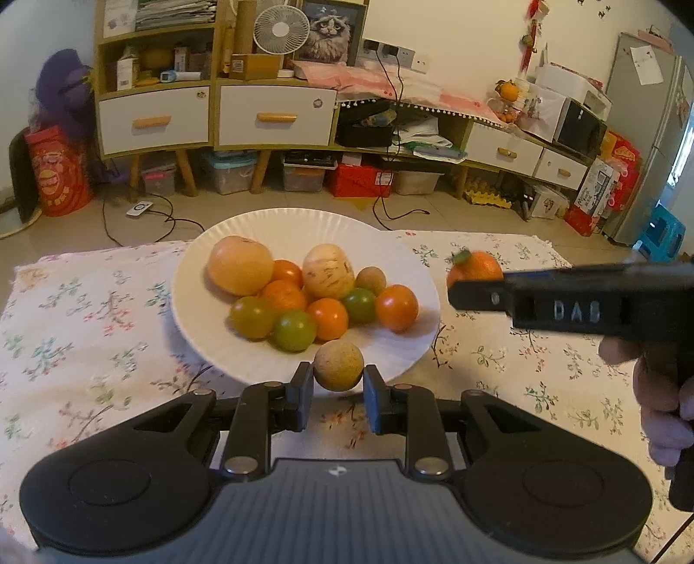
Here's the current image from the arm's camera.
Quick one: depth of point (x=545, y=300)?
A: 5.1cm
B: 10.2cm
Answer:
B
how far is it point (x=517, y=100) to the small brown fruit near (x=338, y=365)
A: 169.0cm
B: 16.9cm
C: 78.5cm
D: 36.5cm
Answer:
A
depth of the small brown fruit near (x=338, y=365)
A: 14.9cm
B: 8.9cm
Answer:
A
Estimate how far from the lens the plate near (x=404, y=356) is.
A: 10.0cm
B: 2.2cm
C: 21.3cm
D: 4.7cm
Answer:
C
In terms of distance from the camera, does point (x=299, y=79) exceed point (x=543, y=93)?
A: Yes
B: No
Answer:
B
